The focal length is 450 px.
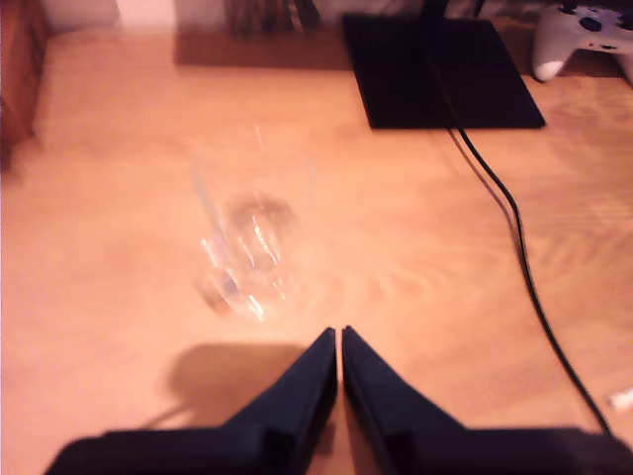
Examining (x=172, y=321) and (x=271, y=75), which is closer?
(x=172, y=321)

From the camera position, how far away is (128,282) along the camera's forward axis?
0.307 m

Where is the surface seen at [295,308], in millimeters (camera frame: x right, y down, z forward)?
(-23, 44, 314)

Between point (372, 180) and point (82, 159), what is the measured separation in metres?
0.236

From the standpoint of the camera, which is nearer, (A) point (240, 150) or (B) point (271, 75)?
(A) point (240, 150)

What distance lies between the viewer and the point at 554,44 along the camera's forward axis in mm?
491

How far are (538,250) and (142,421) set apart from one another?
1.048ft

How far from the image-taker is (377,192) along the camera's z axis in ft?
1.258

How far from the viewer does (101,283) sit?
0.304m

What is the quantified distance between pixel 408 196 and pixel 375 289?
0.327 feet

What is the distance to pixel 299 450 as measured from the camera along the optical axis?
0.248 feet

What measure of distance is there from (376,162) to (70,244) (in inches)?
9.91

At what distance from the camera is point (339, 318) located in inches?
12.41

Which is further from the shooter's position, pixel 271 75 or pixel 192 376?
pixel 271 75

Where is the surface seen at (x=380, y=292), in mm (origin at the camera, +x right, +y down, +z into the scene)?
(39, 34, 331)

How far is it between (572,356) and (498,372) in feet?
0.198

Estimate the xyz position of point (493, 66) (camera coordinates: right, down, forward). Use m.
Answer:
(0.183, -0.200, 0.500)

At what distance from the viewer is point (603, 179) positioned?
0.433 meters

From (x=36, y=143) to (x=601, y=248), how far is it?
47.5cm

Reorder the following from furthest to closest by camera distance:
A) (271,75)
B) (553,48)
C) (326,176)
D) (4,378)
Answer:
(553,48) → (271,75) → (326,176) → (4,378)

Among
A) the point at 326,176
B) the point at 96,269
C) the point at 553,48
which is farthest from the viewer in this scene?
the point at 553,48

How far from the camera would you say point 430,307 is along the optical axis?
1.083 feet

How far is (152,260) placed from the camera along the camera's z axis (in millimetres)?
318
